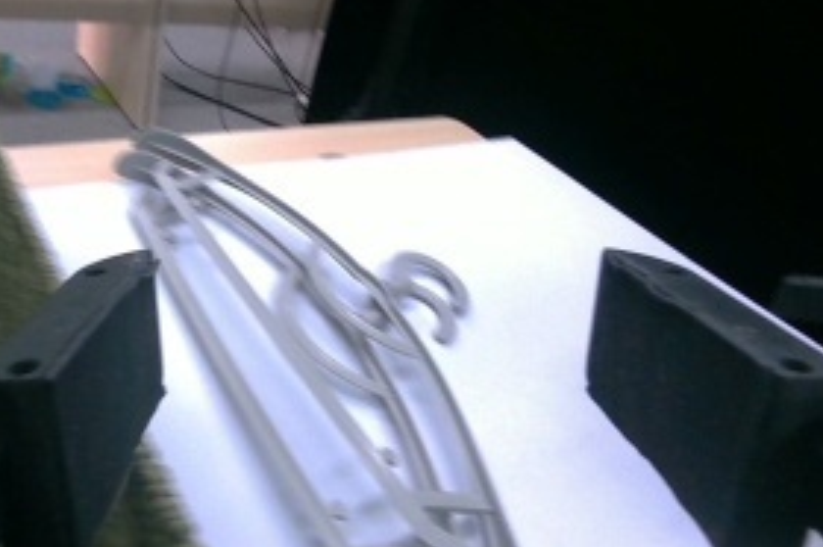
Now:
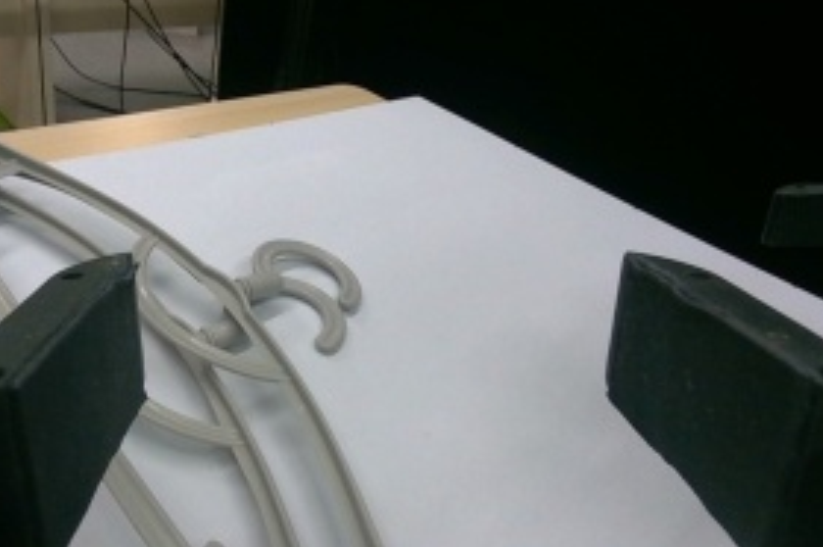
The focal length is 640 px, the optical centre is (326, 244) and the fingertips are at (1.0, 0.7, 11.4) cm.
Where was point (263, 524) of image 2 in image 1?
[407, 448]
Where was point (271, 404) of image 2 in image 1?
[409, 372]
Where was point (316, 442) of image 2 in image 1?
[441, 402]
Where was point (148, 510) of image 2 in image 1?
[344, 423]
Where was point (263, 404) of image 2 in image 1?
[402, 371]
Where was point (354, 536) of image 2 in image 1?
[470, 463]
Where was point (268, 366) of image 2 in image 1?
[407, 344]
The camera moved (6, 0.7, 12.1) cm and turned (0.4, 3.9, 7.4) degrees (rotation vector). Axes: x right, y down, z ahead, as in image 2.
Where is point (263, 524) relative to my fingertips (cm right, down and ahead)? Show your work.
Same point in image 1: (407, 448)
Lens distortion: small
Corrected for the turn = (407, 448) rotated by (-0.4, -3.9, -7.4) degrees = (389, 442)
Disparity in x = 389 - 263 = 126 px
Pixels from centre = 389 - 326 = 63 px
Depth = (focal length * move right - pixels from centre * move ahead) / disparity = (640 * 6 - 63 * 12.1) / 126 = (3840 - 762.3) / 126 = 3077.7 / 126 = 24.4 cm
Right of the camera = (x - centre x) * depth / focal length = (263 - 326) * 24.4 / 640 = -2.4 cm
Down from the camera = (y - centre y) * depth / focal length = (524 - 244) * 24.4 / 640 = 10.7 cm
From the fingertips = (right, down, depth) - fingertips = (-2.4, 10.7, 24.4) - (1.0, 0.7, 11.4) = (-3.4, 10.0, 13.0) cm
Between the fingers? no
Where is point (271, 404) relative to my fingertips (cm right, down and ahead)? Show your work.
Same point in image 1: (409, 372)
Lens distortion: small
Corrected for the turn = (409, 372) rotated by (-0.4, -3.9, -7.4) degrees = (381, 367)
Disparity in x = 381 - 271 = 110 px
Pixels from centre = 381 - 326 = 55 px
Depth = (focal length * move right - pixels from centre * move ahead) / disparity = (640 * 6 - 55 * 12.1) / 110 = (3840 - 665.5) / 110 = 3174.5 / 110 = 28.9 cm
Right of the camera = (x - centre x) * depth / focal length = (271 - 326) * 28.9 / 640 = -2.5 cm
Down from the camera = (y - centre y) * depth / focal length = (404 - 244) * 28.9 / 640 = 7.2 cm
From the fingertips = (right, down, depth) - fingertips = (-2.5, 7.2, 28.9) - (1.0, 0.7, 11.4) = (-3.5, 6.5, 17.5) cm
Between the fingers? no
